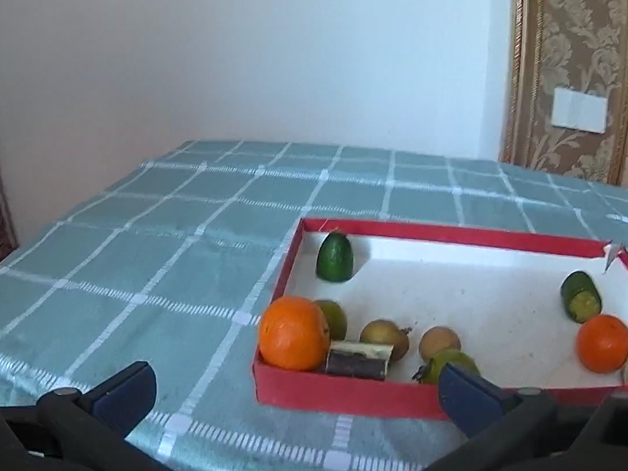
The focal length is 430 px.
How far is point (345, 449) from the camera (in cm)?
21.1
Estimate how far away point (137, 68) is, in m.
0.815
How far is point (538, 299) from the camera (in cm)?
32.1
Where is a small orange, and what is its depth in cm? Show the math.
Location: (291, 329)
Endpoints: (293, 296), (293, 370)
Size in the image = 370 - 296 = 74 px
True size ≈ 3.8 cm
Depth = focal length * true size / size in the image = 430 * 3.8 / 74 = 22.1 cm
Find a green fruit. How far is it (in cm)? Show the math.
Location: (336, 256)
Endpoints: (334, 232), (334, 282)
Size in the image = 282 - 232 = 50 px
True size ≈ 4.0 cm
Depth = focal length * true size / size in the image = 430 * 4.0 / 50 = 34.4 cm
